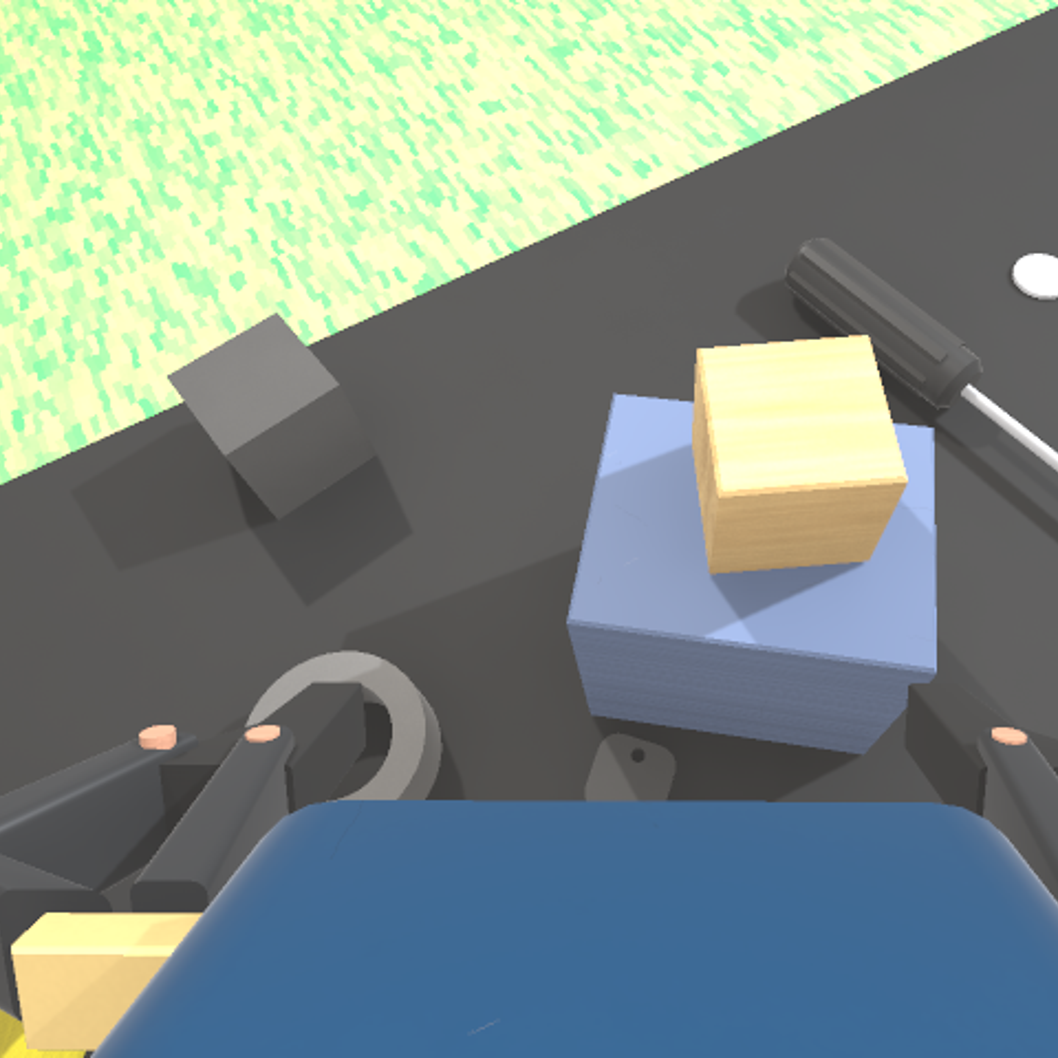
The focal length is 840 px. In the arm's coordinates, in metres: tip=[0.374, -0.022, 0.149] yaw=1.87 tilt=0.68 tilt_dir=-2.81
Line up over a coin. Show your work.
Coin: at (1041, 276)
Spot straight below the gripper: (644, 808)
Offset right in the picture ≈ 0.149 m
Offset up in the picture ≈ 0.192 m
Picture right, in the arm's axes = (cos(yaw), sin(yaw)) = (cos(1.87), sin(1.87)) = (-0.295, 0.956)
Picture up, in the arm's axes = (-sin(yaw), cos(yaw)) = (-0.956, -0.295)
Move = offset right * picture right + offset up * picture up = 0.149 * (-0.295, 0.956) + 0.192 * (-0.956, -0.295) = (-0.228, 0.086) m
Goal = tip + move = (0.374, -0.022) + (-0.228, 0.086) = (0.146, 0.064) m
Distance to move = sqrt((-0.228)^2 + 0.086^2) = 0.244 m
Lined up to begin with (within 0.02 m)? 0.244 >= 0.02, so no
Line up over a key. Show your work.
Key: at (631, 774)
Spot straight below the gripper: (644, 808)
Offset right in the picture ≈ -0.004 m
Offset up in the picture ≈ 0.008 m
Picture right, in the arm's axes = (cos(yaw), sin(yaw)) = (cos(1.87), sin(1.87)) = (-0.295, 0.956)
Picture up, in the arm's axes = (-sin(yaw), cos(yaw)) = (-0.956, -0.295)
Move = offset right * picture right + offset up * picture up = -0.004 * (-0.295, 0.956) + 0.008 * (-0.956, -0.295) = (-0.006, -0.006) m
Goal = tip + move = (0.374, -0.022) + (-0.006, -0.006) = (0.368, -0.028) m
Distance to move = sqrt((-0.006)^2 + (-0.006)^2) = 0.008 m
Lined up to begin with (within 0.02 m)? 0.008 < 0.02, so yes
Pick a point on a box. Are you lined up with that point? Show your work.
Box: at (743, 627)
Spot straight below the gripper: (644, 808)
Offset right in the picture ≈ 0.023 m
Offset up in the picture ≈ 0.025 m
Picture right, in the arm's axes = (cos(yaw), sin(yaw)) = (cos(1.87), sin(1.87)) = (-0.295, 0.956)
Picture up, in the arm's axes = (-sin(yaw), cos(yaw)) = (-0.956, -0.295)
Move = offset right * picture right + offset up * picture up = 0.023 * (-0.295, 0.956) + 0.025 * (-0.956, -0.295) = (-0.031, 0.015) m
Goal = tip + move = (0.374, -0.022) + (-0.031, 0.015) = (0.343, -0.007) m
Distance to move = sqrt((-0.031)^2 + 0.015^2) = 0.034 m
Lined up (within 0.02 m)? 0.034 >= 0.02, so no
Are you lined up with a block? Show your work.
Block: at (792, 455)
Spot straight below the gripper: (644, 808)
Offset right in the picture ≈ 0.030 m
Offset up in the picture ≈ 0.045 m
Picture right, in the arm's axes = (cos(yaw), sin(yaw)) = (cos(1.87), sin(1.87)) = (-0.295, 0.956)
Picture up, in the arm's axes = (-sin(yaw), cos(yaw)) = (-0.956, -0.295)
Move = offset right * picture right + offset up * picture up = 0.030 * (-0.295, 0.956) + 0.045 * (-0.956, -0.295) = (-0.052, 0.015) m
Goal = tip + move = (0.374, -0.022) + (-0.052, 0.015) = (0.322, -0.007) m
Distance to move = sqrt((-0.052)^2 + 0.015^2) = 0.054 m
Lined up (within 0.02 m)? 0.054 >= 0.02, so no
